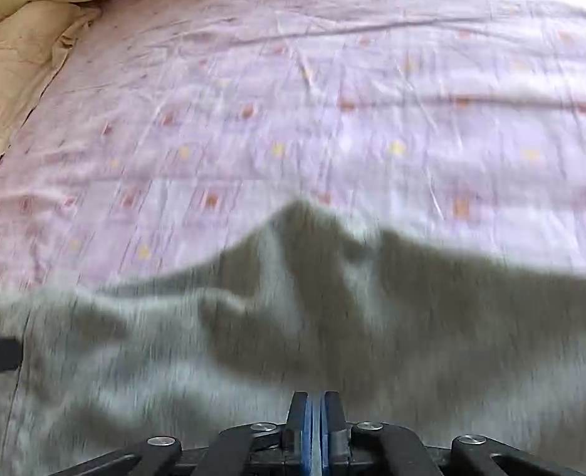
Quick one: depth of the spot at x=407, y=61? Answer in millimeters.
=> About 333 millimeters.
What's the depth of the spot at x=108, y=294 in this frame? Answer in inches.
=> About 10.7 inches.
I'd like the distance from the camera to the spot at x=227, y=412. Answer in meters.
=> About 0.208 meters.
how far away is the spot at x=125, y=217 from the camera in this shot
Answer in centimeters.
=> About 34.8 centimeters.
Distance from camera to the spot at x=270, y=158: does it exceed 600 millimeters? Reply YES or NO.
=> NO.
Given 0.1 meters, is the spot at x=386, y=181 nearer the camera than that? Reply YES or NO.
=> NO.
